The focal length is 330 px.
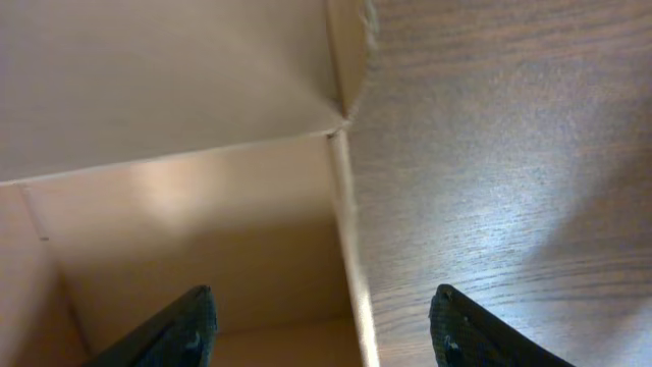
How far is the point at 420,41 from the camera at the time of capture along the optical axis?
0.594 feet

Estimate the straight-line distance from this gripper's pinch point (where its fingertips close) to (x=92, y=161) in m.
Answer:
0.079

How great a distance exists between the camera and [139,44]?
0.097m

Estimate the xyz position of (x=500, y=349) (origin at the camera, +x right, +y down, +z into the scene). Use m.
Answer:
(0.032, 0.030, 0.060)

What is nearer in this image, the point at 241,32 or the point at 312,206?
the point at 241,32

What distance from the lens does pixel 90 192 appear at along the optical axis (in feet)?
0.645

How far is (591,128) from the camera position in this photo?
196 millimetres

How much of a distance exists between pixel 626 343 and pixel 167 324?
313mm

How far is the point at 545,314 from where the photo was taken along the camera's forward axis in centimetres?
23.0

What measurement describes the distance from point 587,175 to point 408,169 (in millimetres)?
114

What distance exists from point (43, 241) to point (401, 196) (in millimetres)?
222

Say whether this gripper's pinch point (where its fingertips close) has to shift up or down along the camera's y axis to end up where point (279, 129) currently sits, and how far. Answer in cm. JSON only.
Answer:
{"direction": "up", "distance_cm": 4.9}

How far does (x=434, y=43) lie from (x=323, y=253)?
0.139 meters

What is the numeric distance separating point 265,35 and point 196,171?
12.0cm

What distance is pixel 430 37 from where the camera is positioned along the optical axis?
181mm

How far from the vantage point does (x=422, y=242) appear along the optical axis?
212 mm

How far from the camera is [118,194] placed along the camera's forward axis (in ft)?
0.648

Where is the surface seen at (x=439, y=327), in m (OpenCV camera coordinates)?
(0.030, 0.039, 0.089)

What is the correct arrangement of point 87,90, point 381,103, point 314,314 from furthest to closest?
point 314,314 > point 381,103 > point 87,90

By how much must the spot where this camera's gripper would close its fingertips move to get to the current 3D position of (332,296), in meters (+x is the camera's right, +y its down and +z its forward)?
(0.004, 0.039, 0.122)

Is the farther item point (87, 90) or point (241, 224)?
point (241, 224)

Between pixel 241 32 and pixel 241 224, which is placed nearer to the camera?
pixel 241 32

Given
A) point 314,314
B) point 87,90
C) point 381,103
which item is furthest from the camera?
point 314,314

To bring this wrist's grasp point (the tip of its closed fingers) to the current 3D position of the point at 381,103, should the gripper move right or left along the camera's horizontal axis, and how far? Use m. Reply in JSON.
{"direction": "right", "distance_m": 0.032}

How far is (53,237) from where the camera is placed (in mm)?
202

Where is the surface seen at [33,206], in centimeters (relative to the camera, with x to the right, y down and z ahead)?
(-17.7, 1.3, 19.7)

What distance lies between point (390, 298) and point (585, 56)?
0.607ft
